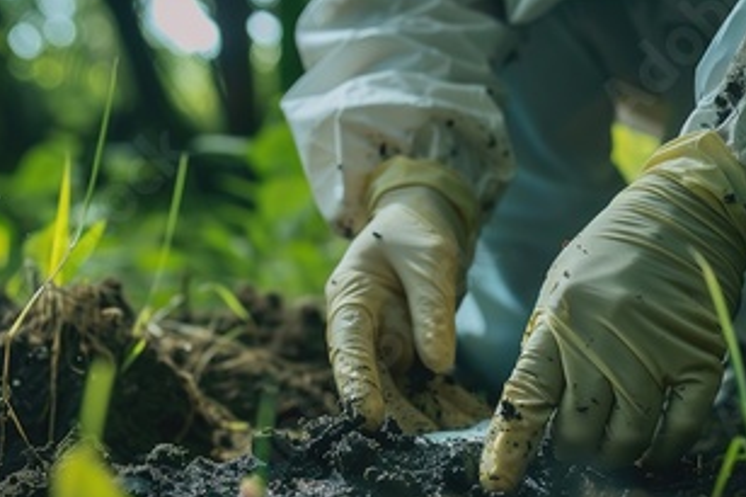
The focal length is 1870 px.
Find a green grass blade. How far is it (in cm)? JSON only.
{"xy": [739, 379], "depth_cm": 79.3}
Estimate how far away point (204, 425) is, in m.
1.165
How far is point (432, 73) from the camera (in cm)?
121.2
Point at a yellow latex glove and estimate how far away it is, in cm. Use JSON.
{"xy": [633, 321], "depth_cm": 92.6}
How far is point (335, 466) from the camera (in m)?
0.935
